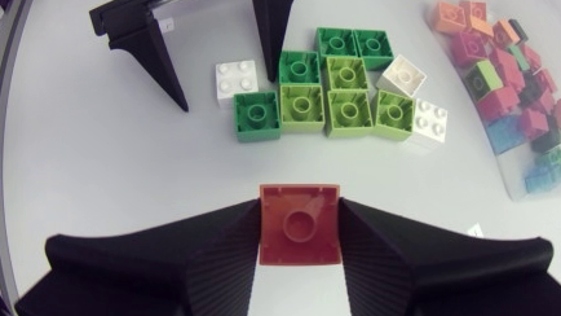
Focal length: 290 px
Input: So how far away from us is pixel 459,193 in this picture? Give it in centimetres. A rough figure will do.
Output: 22 cm, roughly.
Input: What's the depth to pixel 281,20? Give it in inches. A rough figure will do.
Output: Somewhere near 8 in.
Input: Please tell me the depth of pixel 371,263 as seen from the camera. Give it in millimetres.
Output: Depth: 66 mm.
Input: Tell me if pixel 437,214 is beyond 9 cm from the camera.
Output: yes
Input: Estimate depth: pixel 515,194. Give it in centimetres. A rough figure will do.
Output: It's roughly 21 cm from the lens.
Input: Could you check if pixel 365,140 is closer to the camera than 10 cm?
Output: no
